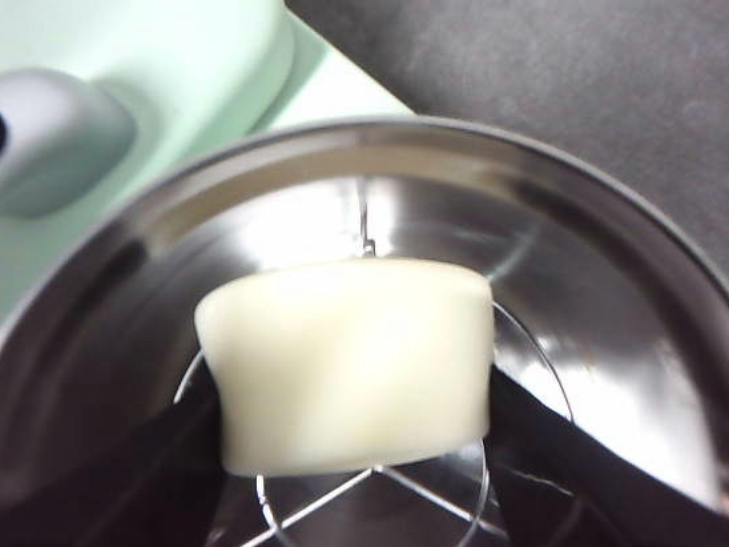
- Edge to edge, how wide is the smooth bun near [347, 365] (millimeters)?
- Around 35 mm
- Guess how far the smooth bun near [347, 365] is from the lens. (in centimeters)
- Around 10.1 cm
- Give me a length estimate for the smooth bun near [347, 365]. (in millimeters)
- Around 51 mm
